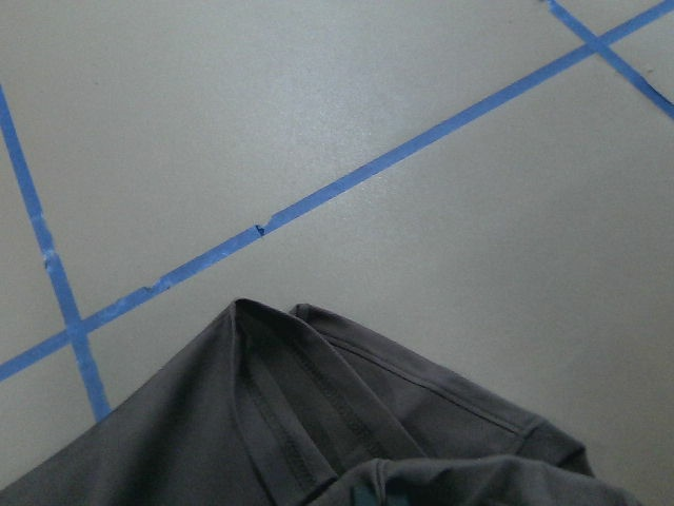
Comparing point (350,292) and point (435,62), the more distant object is point (435,62).
Comparing point (339,117) and point (316,405), the more distant object is point (339,117).
Point (150,261) appears at a camera distance of 31 cm.
The segment joining point (435,62) and point (121,312) has a length of 27 cm.
The direct distance between point (150,261) and point (316,405) works out to 14 cm.
The depth of point (323,168) is 32 cm.
The scene depth at point (121,312) is 30 cm.
